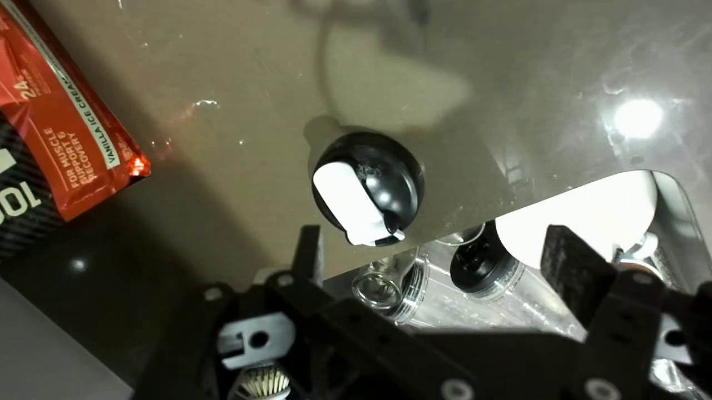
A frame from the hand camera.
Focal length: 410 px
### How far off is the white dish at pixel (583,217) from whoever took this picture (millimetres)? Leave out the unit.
451

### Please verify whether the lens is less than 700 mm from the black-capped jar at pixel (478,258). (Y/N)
Y

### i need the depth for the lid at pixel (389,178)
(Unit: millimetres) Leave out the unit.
316

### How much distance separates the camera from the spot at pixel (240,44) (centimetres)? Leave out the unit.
32.1

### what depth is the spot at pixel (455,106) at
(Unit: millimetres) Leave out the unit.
303

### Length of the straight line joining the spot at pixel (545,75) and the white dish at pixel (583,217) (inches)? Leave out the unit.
9.4

